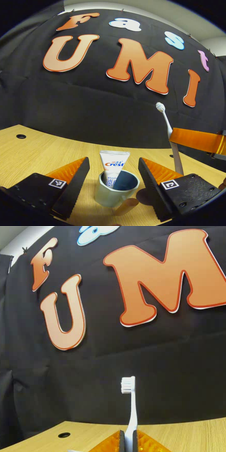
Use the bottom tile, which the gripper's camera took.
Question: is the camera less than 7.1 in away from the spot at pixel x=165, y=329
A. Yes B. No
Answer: B. No

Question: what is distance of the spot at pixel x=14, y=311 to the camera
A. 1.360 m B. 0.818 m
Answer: B. 0.818 m

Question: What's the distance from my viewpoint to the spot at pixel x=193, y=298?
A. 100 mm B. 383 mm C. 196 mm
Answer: B. 383 mm

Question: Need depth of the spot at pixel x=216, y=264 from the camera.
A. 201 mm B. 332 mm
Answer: B. 332 mm

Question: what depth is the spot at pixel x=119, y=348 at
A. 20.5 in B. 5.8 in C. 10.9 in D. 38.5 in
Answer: A. 20.5 in

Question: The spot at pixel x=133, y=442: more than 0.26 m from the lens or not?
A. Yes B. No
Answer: B. No

